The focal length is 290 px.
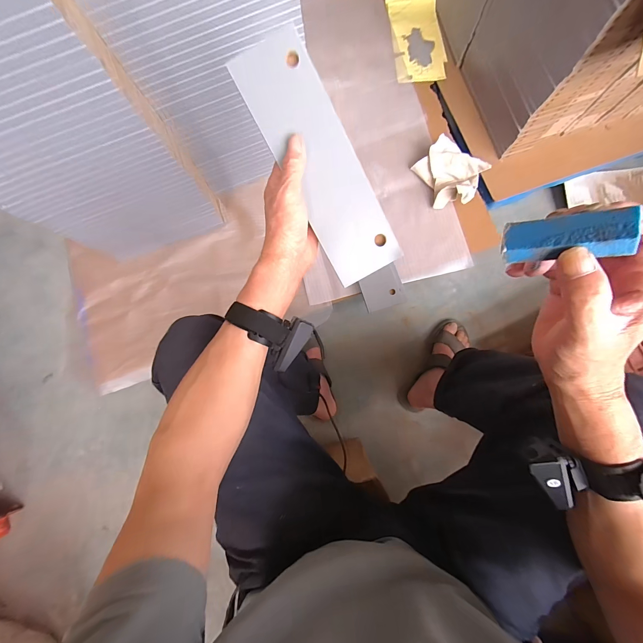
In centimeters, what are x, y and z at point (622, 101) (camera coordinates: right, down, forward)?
(65.2, -47.8, 63.7)

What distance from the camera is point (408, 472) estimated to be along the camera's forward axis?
77.4 cm

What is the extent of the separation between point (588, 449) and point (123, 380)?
79.5 cm

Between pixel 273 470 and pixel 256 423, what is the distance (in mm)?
68

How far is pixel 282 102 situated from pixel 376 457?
0.780 meters

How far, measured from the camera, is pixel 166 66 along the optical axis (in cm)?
43.3

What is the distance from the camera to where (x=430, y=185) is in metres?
0.690

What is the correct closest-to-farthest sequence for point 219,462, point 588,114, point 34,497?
point 219,462, point 588,114, point 34,497

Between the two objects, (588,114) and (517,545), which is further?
(588,114)

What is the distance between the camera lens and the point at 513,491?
0.365m

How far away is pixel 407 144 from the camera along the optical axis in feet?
2.389

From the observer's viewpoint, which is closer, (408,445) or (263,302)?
(263,302)

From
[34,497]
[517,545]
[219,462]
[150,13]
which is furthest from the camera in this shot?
[34,497]

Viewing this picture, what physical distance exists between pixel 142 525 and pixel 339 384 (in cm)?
62.5

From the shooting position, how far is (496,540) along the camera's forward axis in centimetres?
36.2

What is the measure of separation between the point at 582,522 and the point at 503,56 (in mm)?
821

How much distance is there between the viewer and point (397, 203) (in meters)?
0.701

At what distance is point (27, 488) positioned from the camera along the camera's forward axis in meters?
0.809

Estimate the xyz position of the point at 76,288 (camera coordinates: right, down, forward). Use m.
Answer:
(-0.576, -0.078, 0.690)

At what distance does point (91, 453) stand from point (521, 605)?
1.008m

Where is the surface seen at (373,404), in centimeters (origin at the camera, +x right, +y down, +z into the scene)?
(14.4, 22.9, 80.6)

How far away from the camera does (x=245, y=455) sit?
1.182 feet

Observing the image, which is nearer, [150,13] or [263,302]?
[263,302]
